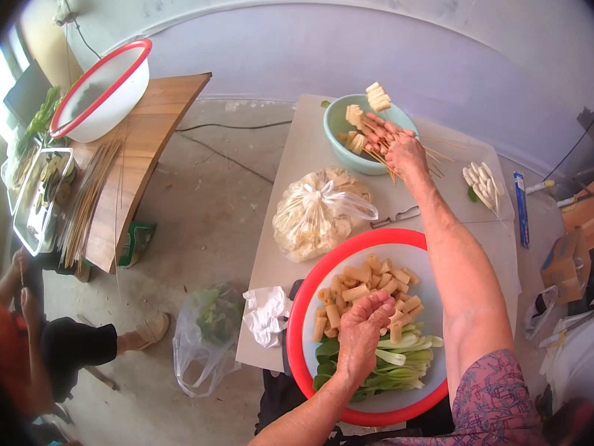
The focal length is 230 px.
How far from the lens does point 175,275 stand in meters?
0.768

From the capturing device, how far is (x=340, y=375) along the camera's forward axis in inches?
9.23

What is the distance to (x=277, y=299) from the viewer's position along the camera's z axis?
0.441m

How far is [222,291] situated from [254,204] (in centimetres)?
34.4

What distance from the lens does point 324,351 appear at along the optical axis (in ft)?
1.290

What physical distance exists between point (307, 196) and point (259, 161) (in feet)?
1.766

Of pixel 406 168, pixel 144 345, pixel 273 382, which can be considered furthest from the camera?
pixel 144 345

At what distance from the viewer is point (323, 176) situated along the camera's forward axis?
494 mm

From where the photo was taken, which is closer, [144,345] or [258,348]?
[258,348]

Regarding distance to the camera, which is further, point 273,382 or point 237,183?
point 237,183

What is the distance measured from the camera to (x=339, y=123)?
0.565 metres

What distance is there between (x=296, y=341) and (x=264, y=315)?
0.120 metres

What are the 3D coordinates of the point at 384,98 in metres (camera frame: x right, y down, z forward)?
(0.188, -0.270, 0.418)

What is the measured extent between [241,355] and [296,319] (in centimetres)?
20.0

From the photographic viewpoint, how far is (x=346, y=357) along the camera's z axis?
0.244 m

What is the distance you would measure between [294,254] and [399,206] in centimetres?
28.1

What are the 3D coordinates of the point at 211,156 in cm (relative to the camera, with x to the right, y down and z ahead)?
(-38.3, -29.0, 93.8)

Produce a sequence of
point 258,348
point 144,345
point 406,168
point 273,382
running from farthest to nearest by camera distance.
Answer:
1. point 144,345
2. point 258,348
3. point 273,382
4. point 406,168

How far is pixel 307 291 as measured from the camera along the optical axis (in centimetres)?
35.4

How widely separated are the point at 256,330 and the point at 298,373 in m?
0.156

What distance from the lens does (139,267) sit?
0.787 metres

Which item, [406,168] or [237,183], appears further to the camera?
[237,183]

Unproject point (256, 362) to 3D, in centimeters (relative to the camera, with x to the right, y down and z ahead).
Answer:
(-9.0, 30.1, 42.4)
